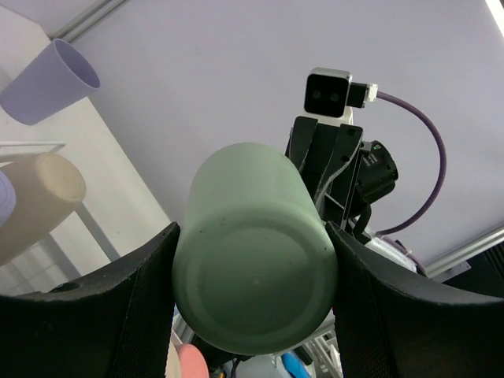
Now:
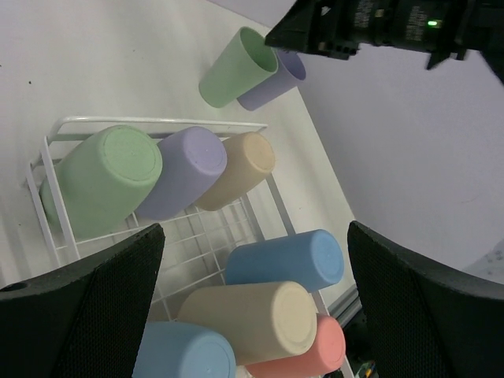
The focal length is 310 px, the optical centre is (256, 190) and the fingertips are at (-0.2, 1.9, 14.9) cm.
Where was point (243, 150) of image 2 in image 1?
[40, 178]
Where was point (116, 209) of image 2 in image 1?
out of view
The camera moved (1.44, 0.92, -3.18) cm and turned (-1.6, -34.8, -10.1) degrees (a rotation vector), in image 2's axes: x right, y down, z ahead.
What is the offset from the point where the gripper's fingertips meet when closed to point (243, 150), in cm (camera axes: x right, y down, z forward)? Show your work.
In image 1: (40, 178)
Lens distortion: small, but the point shifts too little to triangulate reliably
Depth by eye ≈ 33.5 cm
Right of the camera = (x − centre x) × depth ÷ focal length = (243 − 256) × 33.5 ÷ 310 = -1.4 cm
Down from the camera = (y − centre y) × depth ÷ focal length = (150 − 190) × 33.5 ÷ 310 = -4.3 cm
Offset = (right, down, depth) − fingertips = (-1.4, -4.3, 33.5) − (-0.2, 1.9, 14.9) = (-1.2, -6.2, 18.6) cm
Between the fingers? no
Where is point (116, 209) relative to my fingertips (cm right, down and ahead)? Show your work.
In image 1: out of view, so can't triangulate
Depth by eye ≈ 24.5 cm
Right of the camera = (x − centre x) × depth ÷ focal length = (116 − 256) × 24.5 ÷ 310 = -11.1 cm
Down from the camera = (y − centre y) × depth ÷ focal length = (209 − 190) × 24.5 ÷ 310 = 1.5 cm
Offset = (right, down, depth) − fingertips = (-11.1, 1.5, 24.5) − (-0.2, 1.9, 14.9) = (-10.9, -0.4, 9.6) cm
Between the fingers? no
